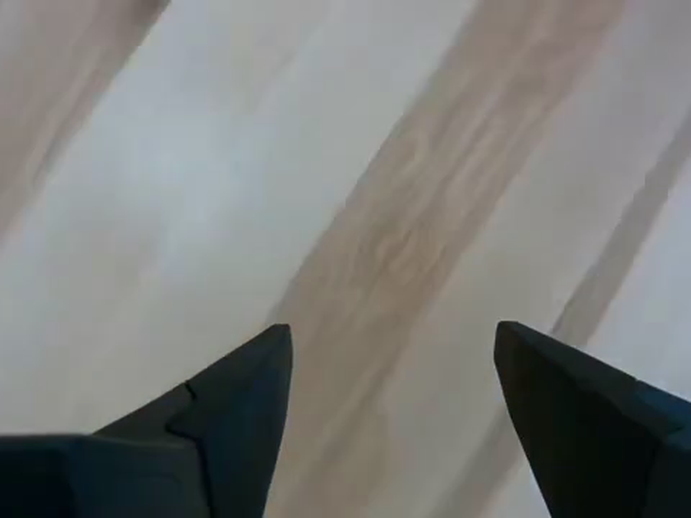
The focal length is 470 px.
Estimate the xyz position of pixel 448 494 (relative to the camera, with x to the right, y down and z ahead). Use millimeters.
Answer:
(38, 87, 171)

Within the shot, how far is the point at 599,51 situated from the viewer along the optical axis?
174 millimetres

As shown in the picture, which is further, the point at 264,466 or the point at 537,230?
the point at 537,230

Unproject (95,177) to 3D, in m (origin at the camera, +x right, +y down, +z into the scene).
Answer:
(-0.085, -0.028, 0.159)

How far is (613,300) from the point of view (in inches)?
6.92

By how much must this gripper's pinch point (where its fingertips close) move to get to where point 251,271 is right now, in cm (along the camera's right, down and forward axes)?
(-4.4, -1.6, 5.4)

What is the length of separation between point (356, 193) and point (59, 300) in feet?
0.35

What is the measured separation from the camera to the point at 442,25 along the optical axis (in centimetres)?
16.9

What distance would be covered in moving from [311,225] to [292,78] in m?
0.05

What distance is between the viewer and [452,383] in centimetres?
17.0

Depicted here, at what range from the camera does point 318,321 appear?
166mm

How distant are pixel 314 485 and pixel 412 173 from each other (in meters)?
0.12

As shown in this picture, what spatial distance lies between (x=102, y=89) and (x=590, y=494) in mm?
176

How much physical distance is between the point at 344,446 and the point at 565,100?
152 mm

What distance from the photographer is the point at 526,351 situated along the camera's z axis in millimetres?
89

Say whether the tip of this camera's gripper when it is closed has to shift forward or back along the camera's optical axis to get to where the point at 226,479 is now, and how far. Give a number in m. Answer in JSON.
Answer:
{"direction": "back", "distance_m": 0.043}

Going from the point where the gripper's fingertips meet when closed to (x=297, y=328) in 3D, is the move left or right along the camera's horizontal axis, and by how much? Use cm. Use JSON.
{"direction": "left", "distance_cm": 2.8}

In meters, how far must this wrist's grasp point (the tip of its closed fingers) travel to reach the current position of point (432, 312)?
0.06

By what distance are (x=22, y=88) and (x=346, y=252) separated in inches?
4.80

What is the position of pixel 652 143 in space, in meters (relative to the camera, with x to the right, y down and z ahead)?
(0.118, -0.044, 0.177)

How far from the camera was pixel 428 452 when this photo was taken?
0.557 ft

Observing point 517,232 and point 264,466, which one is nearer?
point 264,466

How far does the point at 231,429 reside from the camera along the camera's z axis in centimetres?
6.8

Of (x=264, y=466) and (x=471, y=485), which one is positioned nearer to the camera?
(x=264, y=466)

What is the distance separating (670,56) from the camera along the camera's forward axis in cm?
17.7
